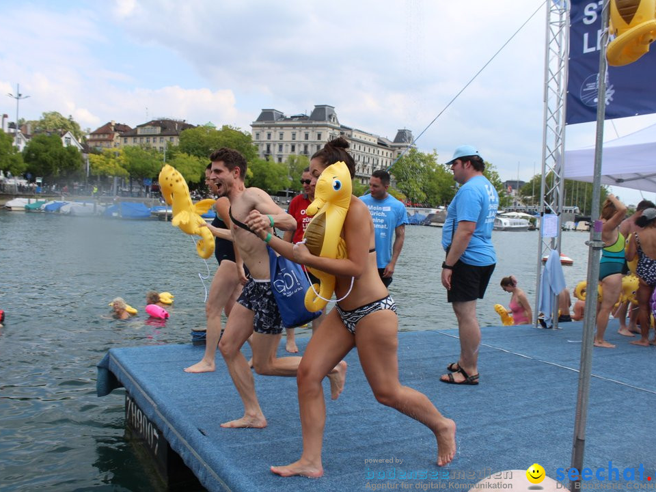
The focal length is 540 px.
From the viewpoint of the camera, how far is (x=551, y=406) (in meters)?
4.86

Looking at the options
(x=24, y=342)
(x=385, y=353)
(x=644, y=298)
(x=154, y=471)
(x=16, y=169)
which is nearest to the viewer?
(x=385, y=353)

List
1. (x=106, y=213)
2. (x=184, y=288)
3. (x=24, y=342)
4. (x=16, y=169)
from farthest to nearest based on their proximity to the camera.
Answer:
1. (x=16, y=169)
2. (x=106, y=213)
3. (x=184, y=288)
4. (x=24, y=342)

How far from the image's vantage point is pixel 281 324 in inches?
161

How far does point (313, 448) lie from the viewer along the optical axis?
3321mm

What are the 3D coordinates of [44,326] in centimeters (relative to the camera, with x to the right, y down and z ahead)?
(-562, 160, 1063)

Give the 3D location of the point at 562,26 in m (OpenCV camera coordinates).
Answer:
(3.61, -3.39, 8.48)

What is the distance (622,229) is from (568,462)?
5856 mm

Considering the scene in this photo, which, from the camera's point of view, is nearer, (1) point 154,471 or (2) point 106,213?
(1) point 154,471

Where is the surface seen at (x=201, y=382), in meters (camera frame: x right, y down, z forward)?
(-1.21, 1.31, 5.18)

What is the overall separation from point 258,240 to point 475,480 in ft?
7.46

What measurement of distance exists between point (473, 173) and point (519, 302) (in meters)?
5.65

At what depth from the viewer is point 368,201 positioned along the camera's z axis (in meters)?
6.62

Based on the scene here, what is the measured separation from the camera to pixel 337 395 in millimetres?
4347

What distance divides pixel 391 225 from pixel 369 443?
315cm

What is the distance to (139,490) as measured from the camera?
14.9ft

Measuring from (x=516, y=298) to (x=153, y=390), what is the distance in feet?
25.4

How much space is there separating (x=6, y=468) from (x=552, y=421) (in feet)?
15.5

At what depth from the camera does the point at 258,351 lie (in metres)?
4.09

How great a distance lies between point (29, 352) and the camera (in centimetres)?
868

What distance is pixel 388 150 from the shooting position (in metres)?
19.5

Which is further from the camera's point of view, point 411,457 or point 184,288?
point 184,288

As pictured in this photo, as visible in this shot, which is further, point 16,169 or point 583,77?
point 16,169
